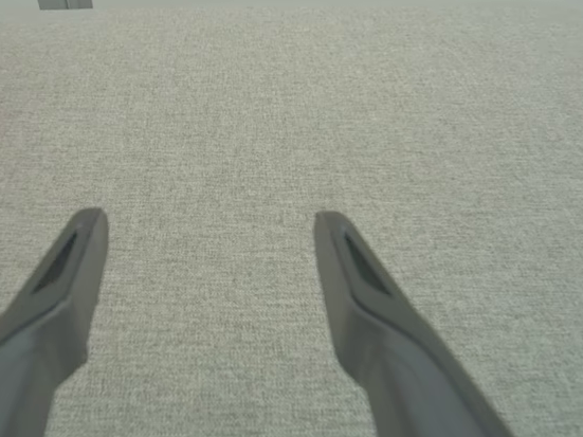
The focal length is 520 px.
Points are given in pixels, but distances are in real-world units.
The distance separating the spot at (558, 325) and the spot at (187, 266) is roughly 13.1 cm.
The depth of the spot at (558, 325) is 20.2 cm.
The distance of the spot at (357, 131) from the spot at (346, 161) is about 2.5 cm.
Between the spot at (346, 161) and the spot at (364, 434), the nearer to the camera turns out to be the spot at (364, 434).
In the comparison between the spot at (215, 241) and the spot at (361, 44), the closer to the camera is the spot at (215, 241).
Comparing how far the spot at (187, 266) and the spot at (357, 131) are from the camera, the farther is the spot at (357, 131).
